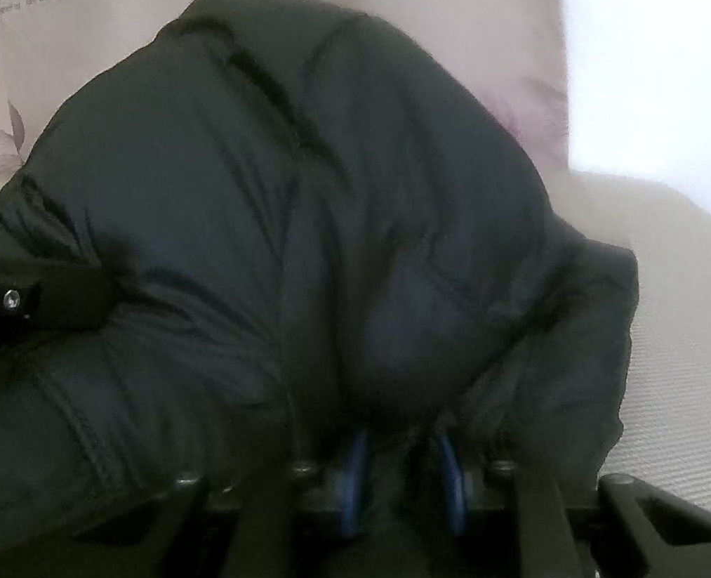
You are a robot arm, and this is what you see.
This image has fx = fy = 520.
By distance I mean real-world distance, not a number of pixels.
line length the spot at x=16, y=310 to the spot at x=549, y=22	21.9 inches
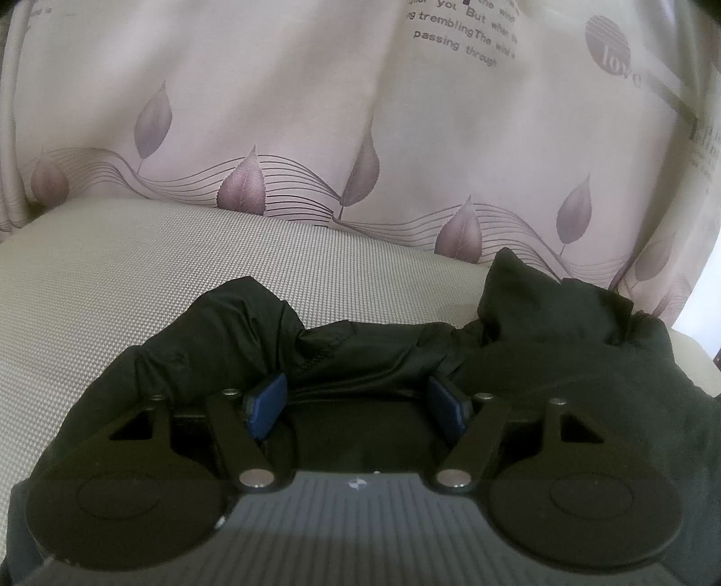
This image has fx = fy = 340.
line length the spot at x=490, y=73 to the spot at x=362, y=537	13.1 inches
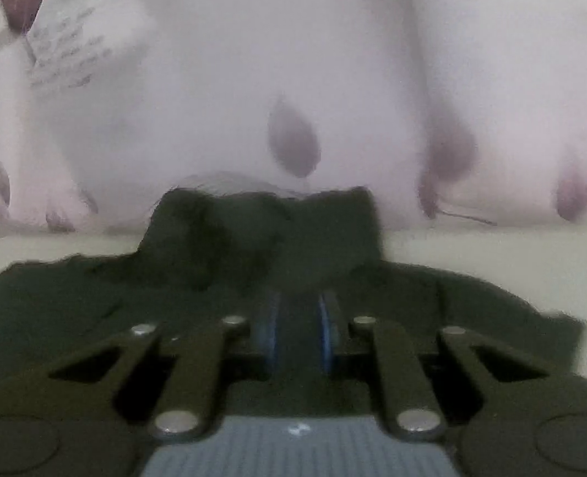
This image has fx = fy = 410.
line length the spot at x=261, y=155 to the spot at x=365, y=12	7.1 inches
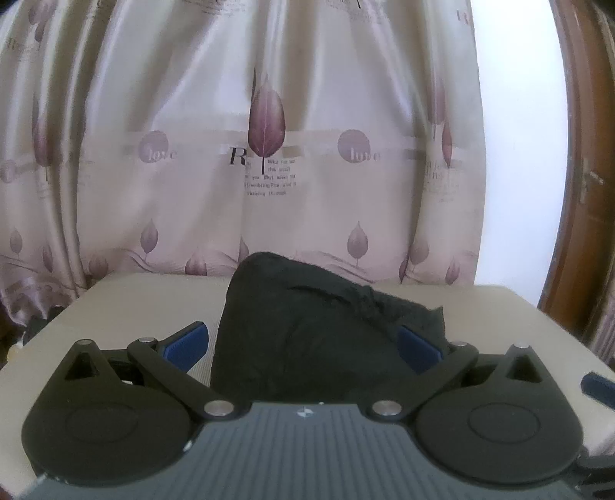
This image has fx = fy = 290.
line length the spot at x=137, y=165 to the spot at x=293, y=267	18.5 inches
